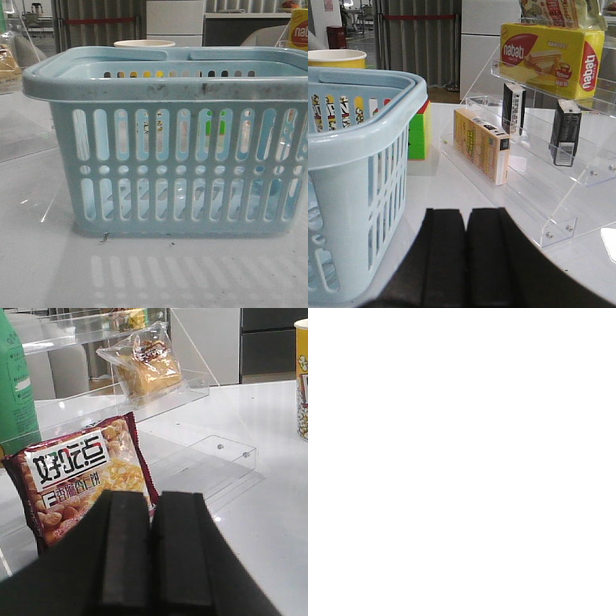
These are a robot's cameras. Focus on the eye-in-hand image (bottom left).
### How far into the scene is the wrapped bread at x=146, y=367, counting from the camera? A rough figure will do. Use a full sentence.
The picture puts the wrapped bread at x=146, y=367 at a depth of 48 centimeters.

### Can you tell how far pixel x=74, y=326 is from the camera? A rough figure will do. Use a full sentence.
The estimated depth of pixel x=74, y=326 from the camera is 45 centimeters.

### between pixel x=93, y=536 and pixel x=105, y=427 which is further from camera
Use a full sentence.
Between pixel x=93, y=536 and pixel x=105, y=427, the one lying at greater depth is pixel x=105, y=427.

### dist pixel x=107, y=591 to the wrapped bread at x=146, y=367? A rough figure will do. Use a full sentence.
Measured in 3D, the distance from pixel x=107, y=591 to the wrapped bread at x=146, y=367 is 43 centimeters.

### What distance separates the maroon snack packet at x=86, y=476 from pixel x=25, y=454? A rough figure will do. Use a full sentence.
The vector from the maroon snack packet at x=86, y=476 to pixel x=25, y=454 has a length of 6 centimeters.

